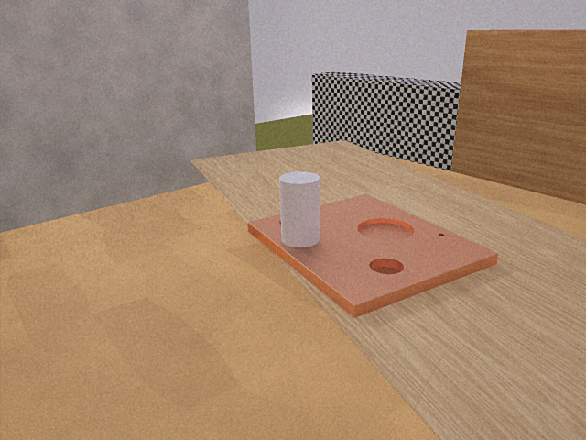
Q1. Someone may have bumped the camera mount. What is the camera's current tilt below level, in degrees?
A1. 23

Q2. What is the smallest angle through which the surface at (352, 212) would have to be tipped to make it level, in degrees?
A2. 0

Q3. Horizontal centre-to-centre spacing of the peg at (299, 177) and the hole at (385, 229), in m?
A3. 0.073

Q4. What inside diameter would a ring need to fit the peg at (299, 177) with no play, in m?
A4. 0.031

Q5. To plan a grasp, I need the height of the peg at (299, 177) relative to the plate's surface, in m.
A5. 0.052

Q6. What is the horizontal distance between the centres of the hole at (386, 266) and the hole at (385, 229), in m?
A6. 0.065

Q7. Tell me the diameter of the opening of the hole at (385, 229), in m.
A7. 0.047

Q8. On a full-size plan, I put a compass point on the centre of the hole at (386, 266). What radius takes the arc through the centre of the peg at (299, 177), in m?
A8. 0.077

